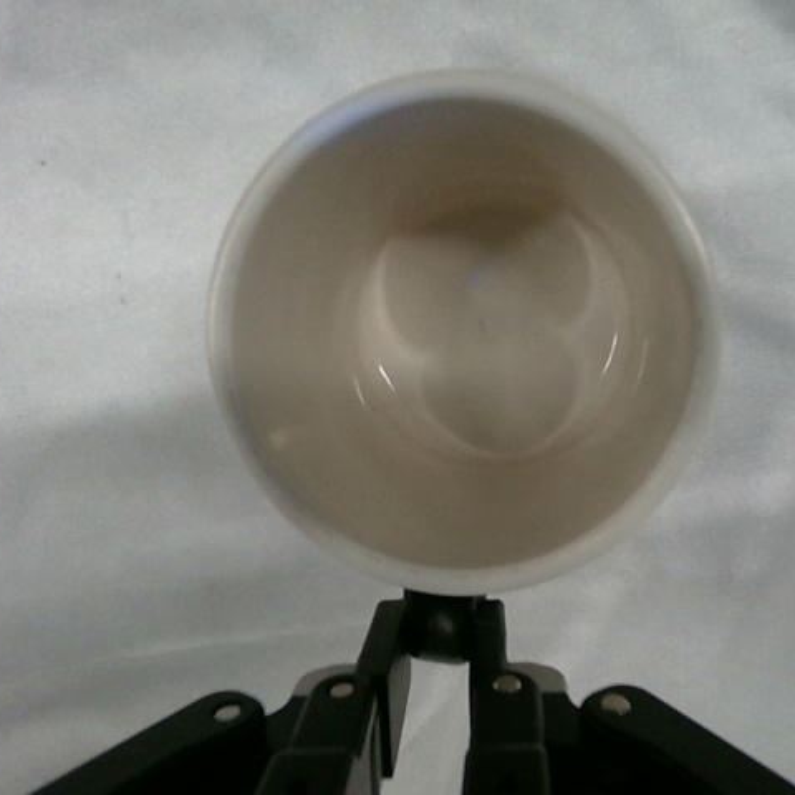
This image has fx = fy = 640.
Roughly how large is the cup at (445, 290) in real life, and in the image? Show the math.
Actual span: about 10.3 cm
Endpoints: (354, 94), (574, 568)
Apparent span = sqrt((574 - 354)^2 + (568 - 94)^2) = 523 px
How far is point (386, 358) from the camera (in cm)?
18.2
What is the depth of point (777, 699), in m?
0.234
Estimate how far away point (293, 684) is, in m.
0.246
